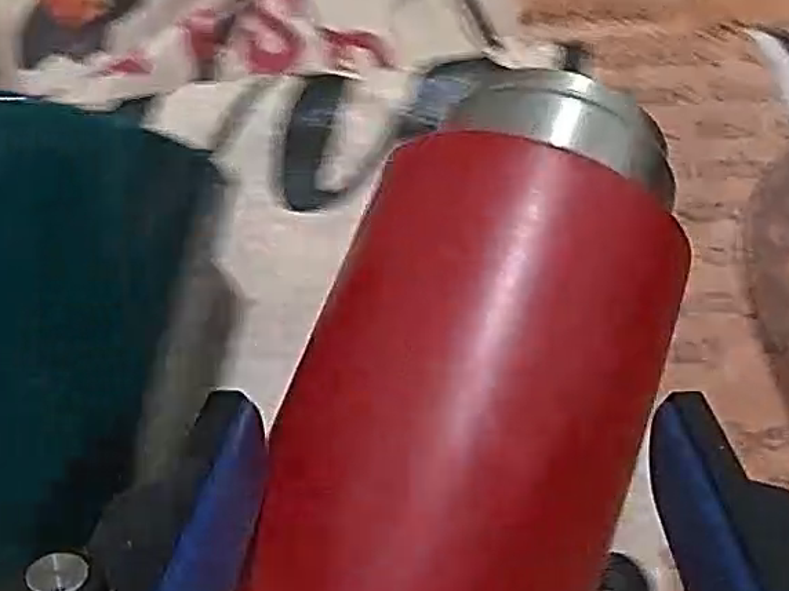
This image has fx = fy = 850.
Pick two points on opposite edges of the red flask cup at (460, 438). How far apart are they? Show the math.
Actual span: about 5.2 cm
Edges: (290, 385), (627, 490)
Apparent span = sqrt((627 - 290)^2 + (490 - 385)^2) = 353 px
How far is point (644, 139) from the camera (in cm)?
13.5
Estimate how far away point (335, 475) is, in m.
0.109
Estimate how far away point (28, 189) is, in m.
0.116
